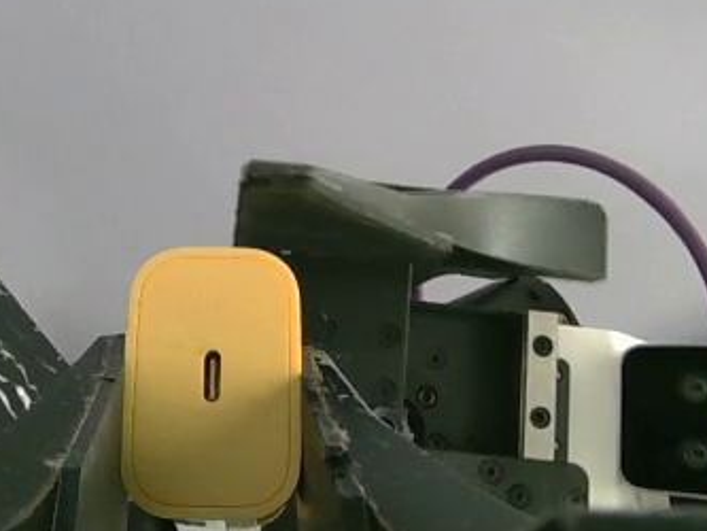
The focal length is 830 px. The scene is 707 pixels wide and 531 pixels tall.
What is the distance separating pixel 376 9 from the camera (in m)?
0.749

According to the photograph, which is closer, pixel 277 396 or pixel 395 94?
pixel 277 396

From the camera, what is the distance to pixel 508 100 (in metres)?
0.786

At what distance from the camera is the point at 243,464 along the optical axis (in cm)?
12.3

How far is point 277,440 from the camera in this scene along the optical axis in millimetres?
125

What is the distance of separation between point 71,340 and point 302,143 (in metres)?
0.330

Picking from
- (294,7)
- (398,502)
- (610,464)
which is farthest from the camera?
(294,7)

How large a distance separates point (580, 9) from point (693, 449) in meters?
0.593

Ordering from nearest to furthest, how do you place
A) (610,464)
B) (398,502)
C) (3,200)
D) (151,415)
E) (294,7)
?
(398,502)
(151,415)
(610,464)
(294,7)
(3,200)

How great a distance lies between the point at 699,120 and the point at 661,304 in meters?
0.189

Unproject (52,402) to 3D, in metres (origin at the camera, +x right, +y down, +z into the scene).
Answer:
(-0.040, 0.018, 0.104)

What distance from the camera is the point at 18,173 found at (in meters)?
0.791

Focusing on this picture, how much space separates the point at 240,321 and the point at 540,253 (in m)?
0.114

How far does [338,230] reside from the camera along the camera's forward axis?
177mm

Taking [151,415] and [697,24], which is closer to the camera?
[151,415]

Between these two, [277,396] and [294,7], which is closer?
[277,396]

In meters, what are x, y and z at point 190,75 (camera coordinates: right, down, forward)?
(-0.154, -0.179, 0.763)

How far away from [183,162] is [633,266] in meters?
0.455

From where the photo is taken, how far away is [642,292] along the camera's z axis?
0.876 meters

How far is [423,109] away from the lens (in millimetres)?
785

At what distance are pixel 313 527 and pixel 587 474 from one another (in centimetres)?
13.5

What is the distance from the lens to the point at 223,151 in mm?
792

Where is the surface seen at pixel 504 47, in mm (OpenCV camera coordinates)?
(132, -195, 767)
